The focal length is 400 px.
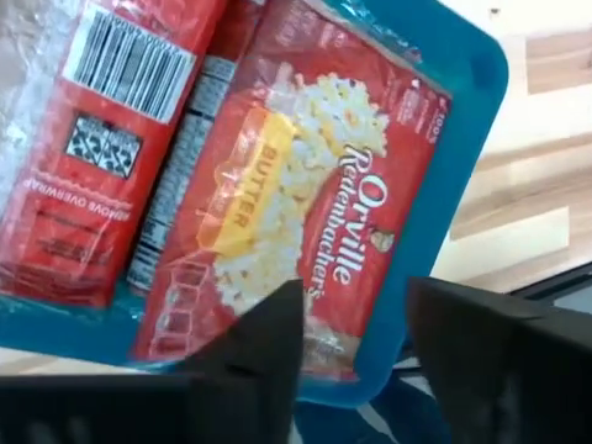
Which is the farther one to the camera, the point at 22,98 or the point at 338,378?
the point at 338,378

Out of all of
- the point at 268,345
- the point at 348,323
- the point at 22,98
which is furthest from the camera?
the point at 348,323

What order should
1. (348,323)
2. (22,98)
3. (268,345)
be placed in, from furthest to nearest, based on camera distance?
(348,323), (22,98), (268,345)

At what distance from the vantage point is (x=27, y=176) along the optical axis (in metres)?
0.162

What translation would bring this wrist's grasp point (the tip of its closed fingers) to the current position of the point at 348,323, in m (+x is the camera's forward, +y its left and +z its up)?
(0.099, -0.012, -0.033)

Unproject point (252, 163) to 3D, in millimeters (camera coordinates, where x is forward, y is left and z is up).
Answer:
(184, 20, 27)

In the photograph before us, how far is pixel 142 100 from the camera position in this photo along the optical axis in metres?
0.163

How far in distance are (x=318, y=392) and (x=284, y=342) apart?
145mm

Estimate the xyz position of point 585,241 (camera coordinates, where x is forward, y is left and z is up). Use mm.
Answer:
(313, -237, -16)

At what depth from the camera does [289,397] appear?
0.277ft

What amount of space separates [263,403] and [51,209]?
0.141m

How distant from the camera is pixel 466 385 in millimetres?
68

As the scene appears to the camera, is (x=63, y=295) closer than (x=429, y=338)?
No

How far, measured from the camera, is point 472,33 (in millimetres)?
181

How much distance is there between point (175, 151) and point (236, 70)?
44mm

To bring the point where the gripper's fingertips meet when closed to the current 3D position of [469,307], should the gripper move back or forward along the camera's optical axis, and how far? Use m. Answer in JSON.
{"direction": "back", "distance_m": 0.032}

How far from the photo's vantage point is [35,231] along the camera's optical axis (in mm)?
167

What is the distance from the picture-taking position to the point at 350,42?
18.7 cm

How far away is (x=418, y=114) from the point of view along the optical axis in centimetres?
19.6

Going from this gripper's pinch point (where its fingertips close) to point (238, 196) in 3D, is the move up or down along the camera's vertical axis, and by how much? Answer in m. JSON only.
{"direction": "up", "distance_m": 0.032}

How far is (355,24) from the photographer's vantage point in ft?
0.612

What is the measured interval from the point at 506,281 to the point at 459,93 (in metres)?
0.170

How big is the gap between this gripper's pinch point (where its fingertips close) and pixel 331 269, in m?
0.092

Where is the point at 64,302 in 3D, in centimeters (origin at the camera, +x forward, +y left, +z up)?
(17.3, 9.8, -3.4)

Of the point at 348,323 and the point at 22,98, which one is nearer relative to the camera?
the point at 22,98

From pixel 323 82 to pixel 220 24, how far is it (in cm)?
5.1

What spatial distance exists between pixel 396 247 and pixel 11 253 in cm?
17.4
